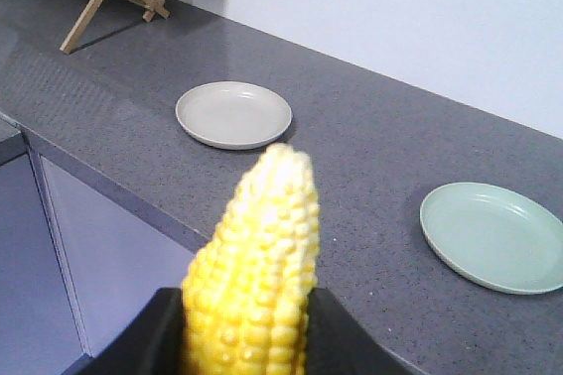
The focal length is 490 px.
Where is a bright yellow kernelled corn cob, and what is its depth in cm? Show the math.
Pixel: (250, 279)
Edge pixels: (184, 298), (306, 302)
Span in pixels = √((306 - 184)² + (302 - 298)²) = 122 px
Real span ≈ 2.7 cm
Distance = focal length × real span / span in pixels = 490 × 2.7 / 122 = 10.8 cm
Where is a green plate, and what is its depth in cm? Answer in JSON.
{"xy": [499, 239], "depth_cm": 65.9}
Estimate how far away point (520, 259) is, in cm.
63.0
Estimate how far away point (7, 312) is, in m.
1.05
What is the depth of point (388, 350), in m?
0.54
